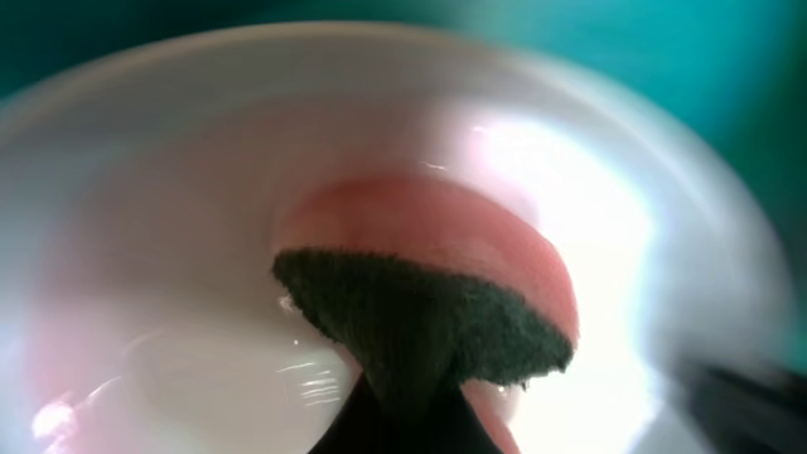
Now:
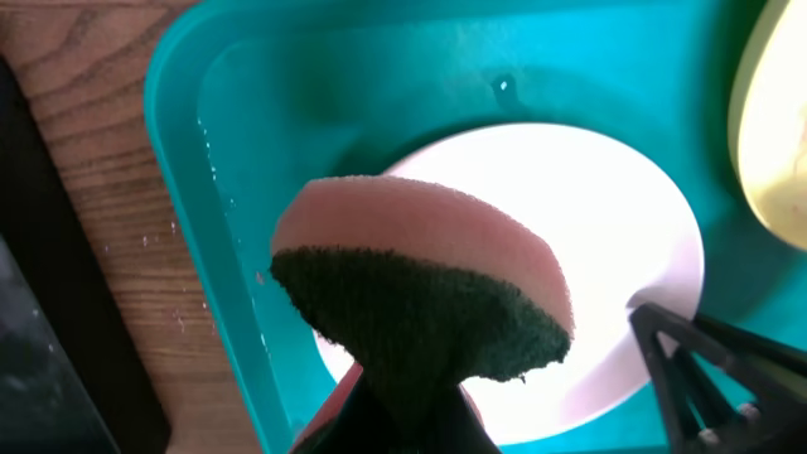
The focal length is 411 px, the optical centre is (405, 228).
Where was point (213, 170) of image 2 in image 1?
out of view
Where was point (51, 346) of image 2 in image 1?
out of view
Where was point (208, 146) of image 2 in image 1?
out of view
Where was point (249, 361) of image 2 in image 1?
out of view
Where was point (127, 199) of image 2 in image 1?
out of view
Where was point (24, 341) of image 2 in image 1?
out of view
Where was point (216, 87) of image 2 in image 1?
out of view
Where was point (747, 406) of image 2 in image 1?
out of view
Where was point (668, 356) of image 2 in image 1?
moved
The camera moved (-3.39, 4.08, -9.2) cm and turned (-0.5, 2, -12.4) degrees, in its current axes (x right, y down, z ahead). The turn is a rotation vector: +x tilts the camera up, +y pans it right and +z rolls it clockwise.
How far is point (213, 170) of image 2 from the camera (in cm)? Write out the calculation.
In image 1: out of view, so can't triangulate
Estimated depth ≈ 18.7 cm
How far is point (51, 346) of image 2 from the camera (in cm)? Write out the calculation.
In image 1: out of view, so can't triangulate
Estimated depth ≈ 22.7 cm
